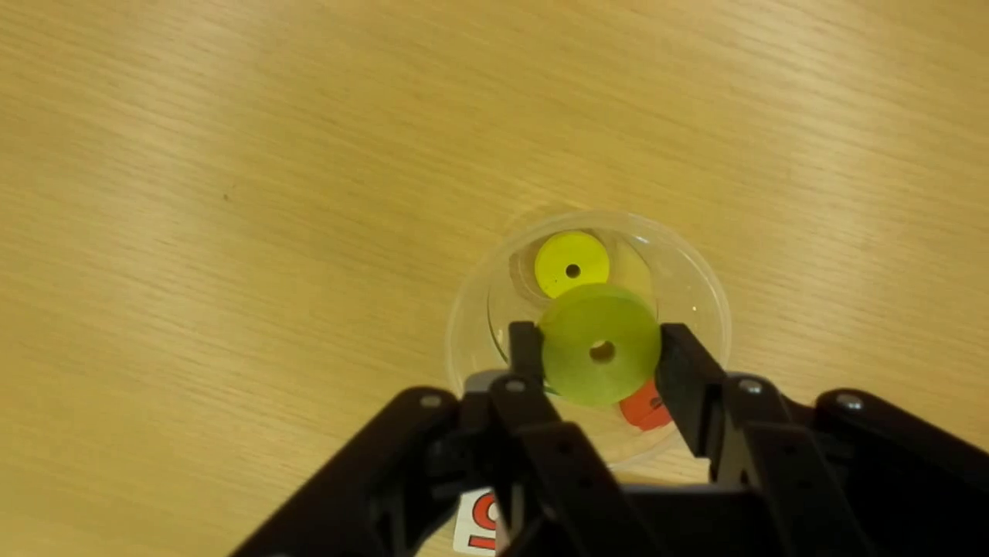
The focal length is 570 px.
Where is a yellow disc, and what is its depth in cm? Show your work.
Pixel: (572, 257)
Edge pixels: (534, 272), (606, 250)
Apparent size = sqrt((606 - 534)^2 + (272 - 250)^2) = 75 px
Physical size ≈ 3.7 cm
Depth = focal length * physical size / apparent size = 570 * 3.7 / 75 = 28.1 cm
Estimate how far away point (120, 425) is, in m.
0.33
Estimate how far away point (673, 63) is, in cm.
26.3
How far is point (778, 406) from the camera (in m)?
0.12
